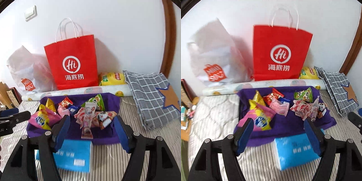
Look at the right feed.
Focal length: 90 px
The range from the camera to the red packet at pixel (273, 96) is 32.7cm.
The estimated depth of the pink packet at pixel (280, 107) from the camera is 28.8cm.
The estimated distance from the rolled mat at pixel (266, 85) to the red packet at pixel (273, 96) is 6.2cm.
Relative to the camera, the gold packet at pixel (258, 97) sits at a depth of 28.9cm.
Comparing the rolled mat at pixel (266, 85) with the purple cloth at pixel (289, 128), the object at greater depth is the rolled mat.
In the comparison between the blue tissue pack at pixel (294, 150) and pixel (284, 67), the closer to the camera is the blue tissue pack at pixel (294, 150).
